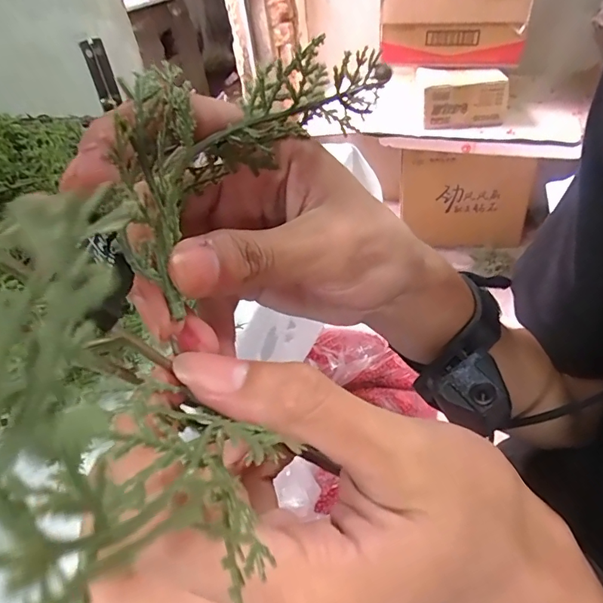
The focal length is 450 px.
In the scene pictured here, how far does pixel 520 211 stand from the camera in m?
1.541

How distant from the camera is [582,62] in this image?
139.3 centimetres

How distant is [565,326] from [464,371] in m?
0.127

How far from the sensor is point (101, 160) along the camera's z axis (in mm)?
109

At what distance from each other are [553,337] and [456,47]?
3.984 ft

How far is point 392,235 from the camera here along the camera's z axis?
0.564 ft

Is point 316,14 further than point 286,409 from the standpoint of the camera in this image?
Yes

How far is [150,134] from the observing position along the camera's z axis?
0.403ft

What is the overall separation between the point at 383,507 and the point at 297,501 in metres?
0.600

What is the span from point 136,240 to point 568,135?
140.2 cm

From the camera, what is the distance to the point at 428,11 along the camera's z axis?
4.007ft

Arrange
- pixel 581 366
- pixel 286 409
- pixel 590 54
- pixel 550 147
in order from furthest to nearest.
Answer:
1. pixel 590 54
2. pixel 550 147
3. pixel 581 366
4. pixel 286 409

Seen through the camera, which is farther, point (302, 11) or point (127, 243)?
point (302, 11)

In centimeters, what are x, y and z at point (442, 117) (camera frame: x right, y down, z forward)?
(38.7, -50.4, 123.1)

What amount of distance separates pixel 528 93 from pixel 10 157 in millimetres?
1418

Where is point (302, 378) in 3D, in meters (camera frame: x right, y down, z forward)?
(0.000, 0.019, 0.113)

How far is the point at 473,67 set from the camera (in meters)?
1.234

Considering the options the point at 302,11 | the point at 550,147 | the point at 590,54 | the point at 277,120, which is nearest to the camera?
the point at 277,120

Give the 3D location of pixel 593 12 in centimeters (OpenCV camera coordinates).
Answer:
(86.3, -85.7, 132.9)

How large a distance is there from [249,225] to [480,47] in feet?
4.409

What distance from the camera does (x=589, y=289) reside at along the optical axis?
0.895 feet

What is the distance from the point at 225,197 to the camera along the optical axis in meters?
0.163

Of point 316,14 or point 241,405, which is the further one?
point 316,14
